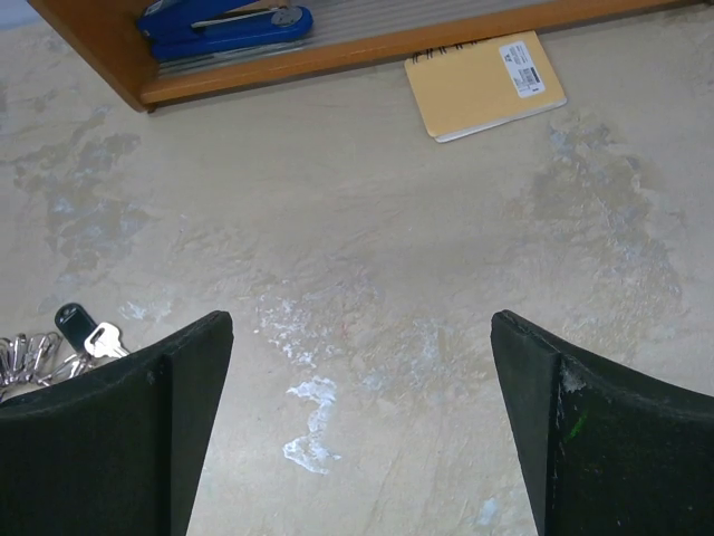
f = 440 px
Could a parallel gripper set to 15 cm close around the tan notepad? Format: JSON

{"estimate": true}

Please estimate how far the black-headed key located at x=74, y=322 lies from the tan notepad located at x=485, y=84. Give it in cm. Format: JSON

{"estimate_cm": 36.8}

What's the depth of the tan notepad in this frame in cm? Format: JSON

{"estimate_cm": 33.7}

